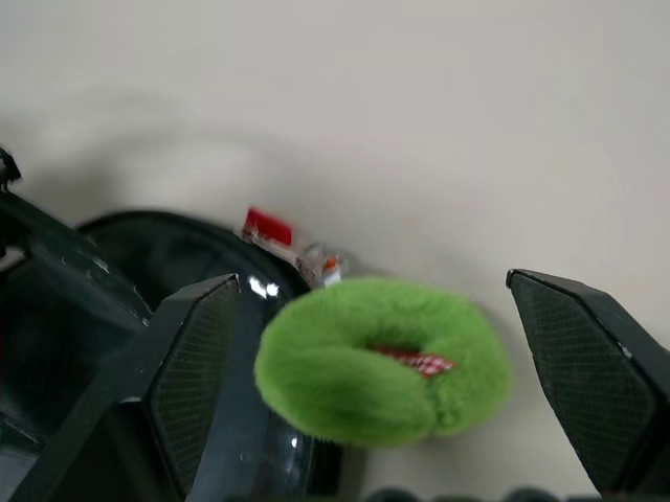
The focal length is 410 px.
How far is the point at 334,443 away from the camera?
0.135 meters

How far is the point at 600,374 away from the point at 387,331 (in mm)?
75

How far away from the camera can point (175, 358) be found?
0.215ft

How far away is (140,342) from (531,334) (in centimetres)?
8.3

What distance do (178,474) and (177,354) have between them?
1.9cm

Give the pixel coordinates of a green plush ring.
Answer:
(382, 357)

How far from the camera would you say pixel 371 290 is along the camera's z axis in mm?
144

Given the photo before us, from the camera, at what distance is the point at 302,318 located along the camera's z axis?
13.5 cm

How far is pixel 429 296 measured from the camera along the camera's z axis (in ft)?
0.469

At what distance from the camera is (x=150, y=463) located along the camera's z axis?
0.061 m

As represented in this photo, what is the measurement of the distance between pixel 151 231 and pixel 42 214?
40 millimetres

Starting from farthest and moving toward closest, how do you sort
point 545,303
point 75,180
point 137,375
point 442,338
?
point 75,180 → point 442,338 → point 545,303 → point 137,375

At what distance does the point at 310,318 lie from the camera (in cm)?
13.5

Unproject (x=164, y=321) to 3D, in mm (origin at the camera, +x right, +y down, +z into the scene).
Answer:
(-29, 12, 73)

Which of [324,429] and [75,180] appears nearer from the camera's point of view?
[324,429]

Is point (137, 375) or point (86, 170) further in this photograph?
point (86, 170)

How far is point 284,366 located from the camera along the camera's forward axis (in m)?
0.123

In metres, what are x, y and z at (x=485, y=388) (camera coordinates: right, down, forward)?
(0.047, 0.042, 0.125)
